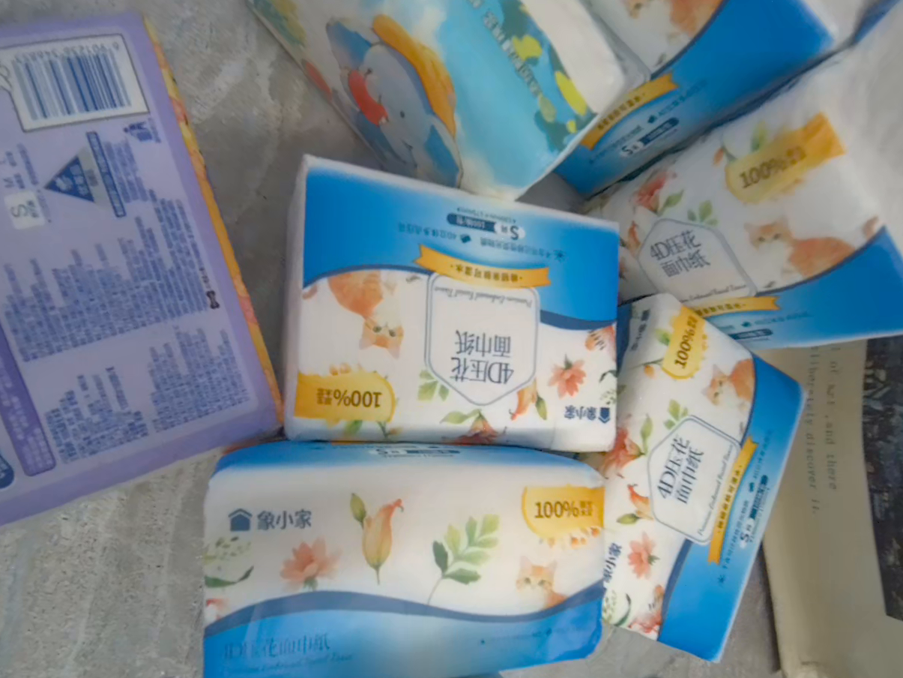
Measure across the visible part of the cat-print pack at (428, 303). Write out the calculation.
Physical size ≈ 12.7 cm
Opposite edges: (287, 297), (615, 312)
Apparent size = √((615 - 287)² + (312 - 297)²) = 328 px
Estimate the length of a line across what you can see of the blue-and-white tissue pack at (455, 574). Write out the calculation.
Physical size ≈ 12.8 cm
Opposite edges: (205, 574), (602, 574)
Apparent size = 602 - 205 = 397 px
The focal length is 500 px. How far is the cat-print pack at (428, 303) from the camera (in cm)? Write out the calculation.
Depth = focal length · physical size / apparent size = 500 · 12.7 / 328 = 19.4 cm
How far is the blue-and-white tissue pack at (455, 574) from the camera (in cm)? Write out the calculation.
Depth = focal length · physical size / apparent size = 500 · 12.8 / 397 = 16.1 cm
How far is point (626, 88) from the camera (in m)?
0.18
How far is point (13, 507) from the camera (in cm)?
15.4
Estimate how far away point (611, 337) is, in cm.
20.1
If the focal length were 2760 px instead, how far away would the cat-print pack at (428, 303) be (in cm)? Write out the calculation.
Depth = focal length · physical size / apparent size = 2760 · 12.7 / 328 = 106.9 cm
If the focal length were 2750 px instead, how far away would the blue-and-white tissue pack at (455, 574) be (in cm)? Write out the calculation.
Depth = focal length · physical size / apparent size = 2750 · 12.8 / 397 = 88.7 cm
